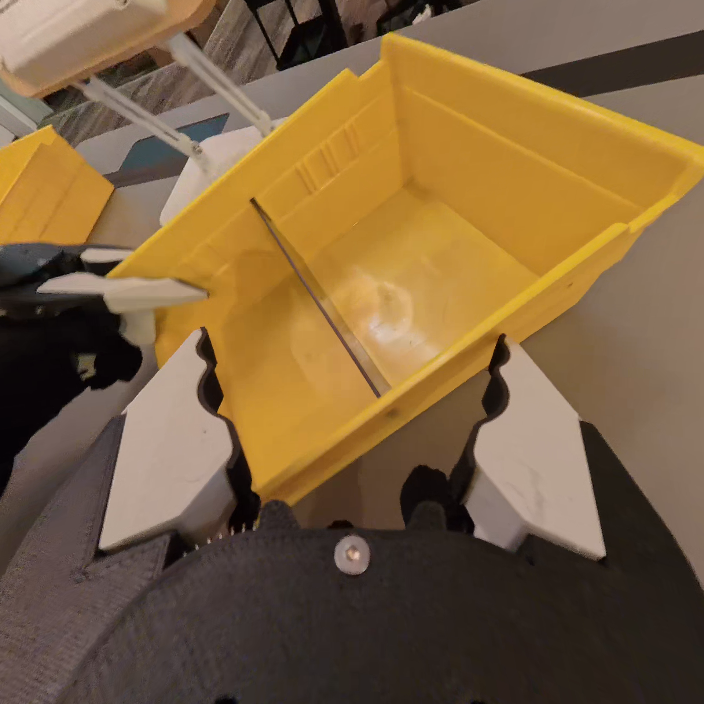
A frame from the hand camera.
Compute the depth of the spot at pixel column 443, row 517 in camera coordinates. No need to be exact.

2 in

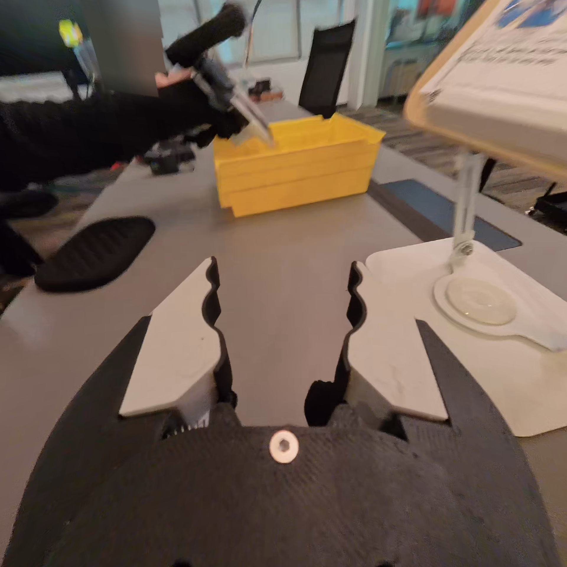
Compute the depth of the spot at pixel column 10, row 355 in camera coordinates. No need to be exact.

10 in

